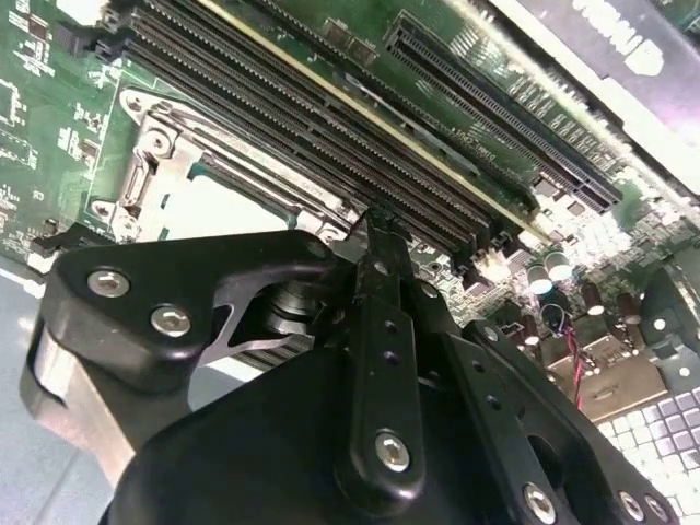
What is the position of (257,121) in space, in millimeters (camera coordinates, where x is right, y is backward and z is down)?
(-30, -142, -45)

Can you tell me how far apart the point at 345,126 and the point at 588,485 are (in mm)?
113

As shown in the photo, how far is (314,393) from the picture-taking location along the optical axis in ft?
0.244

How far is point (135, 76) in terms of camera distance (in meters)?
0.139

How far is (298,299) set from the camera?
10.8 centimetres

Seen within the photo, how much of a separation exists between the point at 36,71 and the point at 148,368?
13.2 cm

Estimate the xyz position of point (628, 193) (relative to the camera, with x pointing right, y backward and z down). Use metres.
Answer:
(0.095, -0.145, -0.023)

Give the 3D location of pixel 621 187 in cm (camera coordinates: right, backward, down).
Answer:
(9.2, -14.4, -2.4)

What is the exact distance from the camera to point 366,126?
13.7cm

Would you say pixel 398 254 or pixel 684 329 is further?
pixel 684 329

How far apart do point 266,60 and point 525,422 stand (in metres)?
0.119

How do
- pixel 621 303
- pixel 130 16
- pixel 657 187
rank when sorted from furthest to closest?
pixel 621 303 → pixel 657 187 → pixel 130 16

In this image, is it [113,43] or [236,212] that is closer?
[113,43]

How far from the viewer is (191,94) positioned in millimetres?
139

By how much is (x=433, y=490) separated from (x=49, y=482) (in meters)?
0.174

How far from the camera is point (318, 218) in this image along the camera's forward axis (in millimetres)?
163

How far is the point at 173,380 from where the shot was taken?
0.069 m

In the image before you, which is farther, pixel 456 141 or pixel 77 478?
pixel 77 478

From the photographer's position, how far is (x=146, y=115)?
0.470 feet

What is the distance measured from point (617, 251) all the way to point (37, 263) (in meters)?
0.232

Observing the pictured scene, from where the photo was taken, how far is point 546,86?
12.6cm

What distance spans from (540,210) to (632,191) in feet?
0.116

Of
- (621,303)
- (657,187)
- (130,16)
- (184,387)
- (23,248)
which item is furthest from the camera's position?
(23,248)
